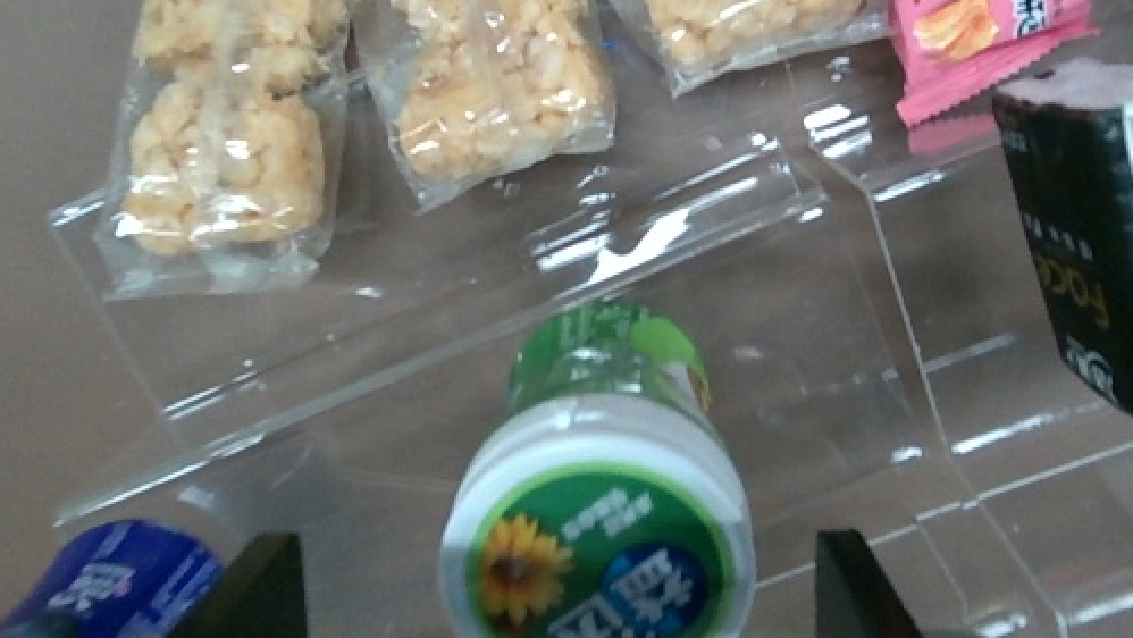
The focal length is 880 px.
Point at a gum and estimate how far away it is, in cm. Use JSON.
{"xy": [596, 523], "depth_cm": 14.6}
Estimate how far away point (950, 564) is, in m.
0.334
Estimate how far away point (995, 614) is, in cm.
33.9
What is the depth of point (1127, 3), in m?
0.291
